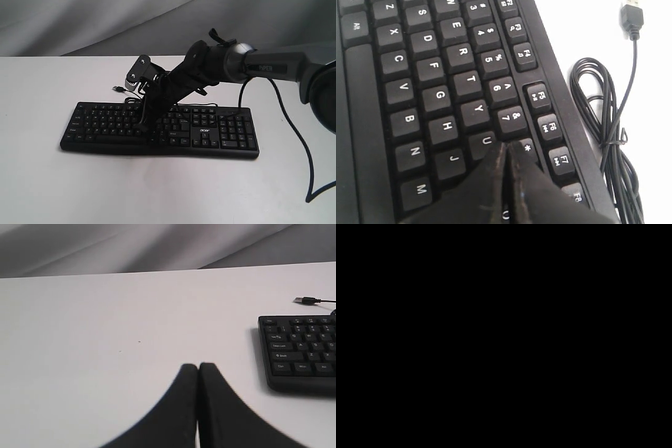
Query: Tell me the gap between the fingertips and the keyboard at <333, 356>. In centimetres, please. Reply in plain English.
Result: Right now, the keyboard at <333, 356> is 29.4 centimetres from the gripper tips.
